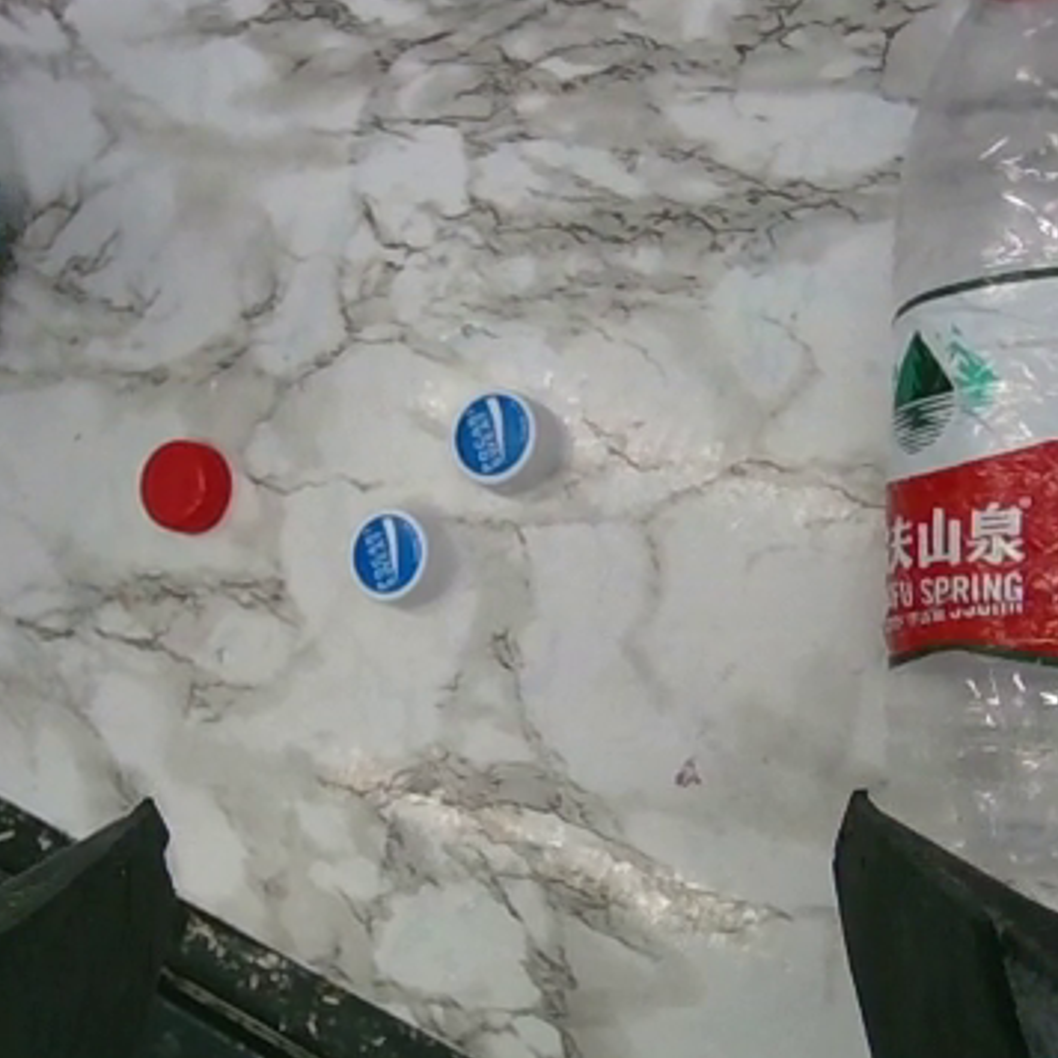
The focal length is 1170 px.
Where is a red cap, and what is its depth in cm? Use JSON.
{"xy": [188, 474], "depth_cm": 40.0}
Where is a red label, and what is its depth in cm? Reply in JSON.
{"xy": [1038, 554], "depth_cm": 24.3}
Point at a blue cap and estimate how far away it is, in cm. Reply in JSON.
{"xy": [393, 542], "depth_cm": 36.1}
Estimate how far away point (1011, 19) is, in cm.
27.0
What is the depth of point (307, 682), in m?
0.391
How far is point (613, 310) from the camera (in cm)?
34.9
